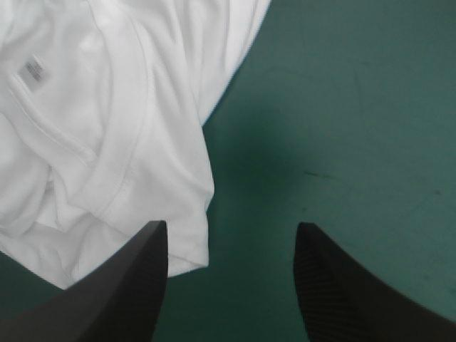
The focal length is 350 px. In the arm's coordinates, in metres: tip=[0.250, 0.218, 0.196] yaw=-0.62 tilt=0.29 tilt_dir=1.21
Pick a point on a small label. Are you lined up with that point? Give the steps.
Small label: at (32, 71)
Where the gripper would land: (241, 188)
Error right in the picture ≈ -0.113 m
Error up in the picture ≈ 0.068 m
Picture right, in the arm's axes = (cos(yaw), sin(yaw)) = (cos(-0.62), sin(-0.62)) = (0.814, -0.581)
Picture up, in the arm's axes = (-sin(yaw), cos(yaw)) = (0.581, 0.814)
Move = error right × picture right + error up × picture up = -0.113 × (0.814, -0.581) + 0.068 × (0.581, 0.814) = (-0.052, 0.121) m
New position = tip + move = (0.250, 0.218) + (-0.052, 0.121) = (0.198, 0.339) m
Distance to move = √((-0.052)² + 0.121²) = 0.132 m
Lined up (within 0.02 m)? 0.132 ≥ 0.02, so no
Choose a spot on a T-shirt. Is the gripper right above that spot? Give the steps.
T-shirt: at (107, 128)
Where the gripper would land: (241, 188)
Error right in the picture ≈ -0.079 m
Error up in the picture ≈ 0.038 m
Picture right, in the arm's axes = (cos(yaw), sin(yaw)) = (cos(-0.62), sin(-0.62)) = (0.814, -0.581)
Picture up, in the arm's axes = (-sin(yaw), cos(yaw)) = (0.581, 0.814)
Move = error right × picture right + error up × picture up = -0.079 × (0.814, -0.581) + 0.038 × (0.581, 0.814) = (-0.042, 0.077) m
New position = tip + move = (0.250, 0.218) + (-0.042, 0.077) = (0.208, 0.295) m
Distance to move = √((-0.042)² + 0.077²) = 0.088 m
Lined up (within 0.02 m)? 0.088 ≥ 0.02, so no
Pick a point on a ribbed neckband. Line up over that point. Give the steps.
Ribbed neckband: at (124, 153)
Where the gripper would land: (241, 188)
Error right in the picture ≈ -0.071 m
Error up in the picture ≈ 0.023 m
Picture right, in the arm's axes = (cos(yaw), sin(yaw)) = (cos(-0.62), sin(-0.62)) = (0.814, -0.581)
Picture up, in the arm's axes = (-sin(yaw), cos(yaw)) = (0.581, 0.814)
Move = error right × picture right + error up × picture up = -0.071 × (0.814, -0.581) + 0.023 × (0.581, 0.814) = (-0.044, 0.060) m
New position = tip + move = (0.250, 0.218) + (-0.044, 0.060) = (0.206, 0.278) m
Distance to move = √((-0.044)² + 0.060²) = 0.074 m
Lined up already (within 0.02 m)? 0.074 ≥ 0.02, so no
